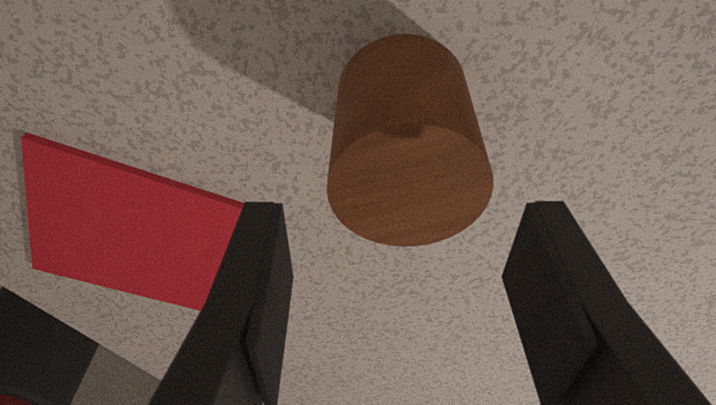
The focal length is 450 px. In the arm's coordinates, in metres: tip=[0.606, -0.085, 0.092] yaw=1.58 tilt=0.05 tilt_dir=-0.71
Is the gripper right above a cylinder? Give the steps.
Cylinder: pixel (406, 145)
Spot straight below the gripper: (396, 160)
Offset right in the picture ≈ 0.002 m
Offset up in the picture ≈ 0.005 m
Picture right, in the arm's axes = (cos(yaw), sin(yaw)) = (cos(1.58), sin(1.58)) = (-0.009, 1.000)
Picture up, in the arm's axes = (-sin(yaw), cos(yaw)) = (-1.000, -0.009)
Move = offset right × picture right + offset up × picture up = 0.002 × (-0.009, 1.000) + 0.005 × (-1.000, -0.009) = (-0.005, 0.002) m
Goal = tip + move = (0.606, -0.085) + (-0.005, 0.002) = (0.601, -0.083) m
Distance to move = √((-0.005)² + 0.002²) = 0.005 m
Lined up (within 0.02 m)? 0.005 < 0.02, so yes
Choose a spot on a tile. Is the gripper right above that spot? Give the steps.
Tile: pixel (122, 224)
Spot straight below the gripper: (396, 160)
Offset right in the picture ≈ -0.123 m
Offset up in the picture ≈ -0.081 m
Picture right, in the arm's axes = (cos(yaw), sin(yaw)) = (cos(1.58), sin(1.58)) = (-0.009, 1.000)
Picture up, in the arm's axes = (-sin(yaw), cos(yaw)) = (-1.000, -0.009)
Move = offset right × picture right + offset up × picture up = -0.123 × (-0.009, 1.000) + (-0.081) × (-1.000, -0.009) = (0.082, -0.122) m
Goal = tip + move = (0.606, -0.085) + (0.082, -0.122) = (0.688, -0.207) m
Distance to move = √(0.082² + (-0.122)²) = 0.147 m
Lined up (within 0.02 m)? 0.147 ≥ 0.02, so no
